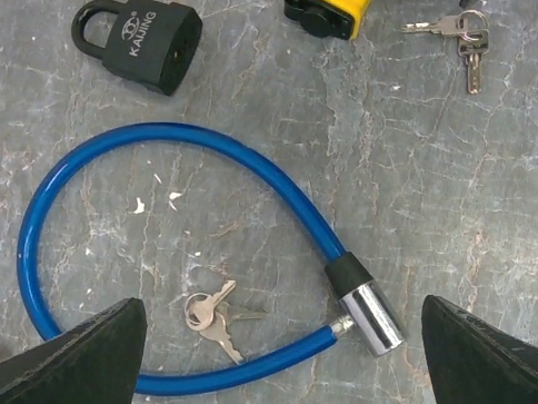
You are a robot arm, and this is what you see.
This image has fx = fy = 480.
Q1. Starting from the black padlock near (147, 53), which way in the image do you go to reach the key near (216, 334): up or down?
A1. down

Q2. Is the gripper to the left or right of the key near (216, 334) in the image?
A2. right

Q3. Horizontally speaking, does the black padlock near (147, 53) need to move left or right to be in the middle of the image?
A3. right

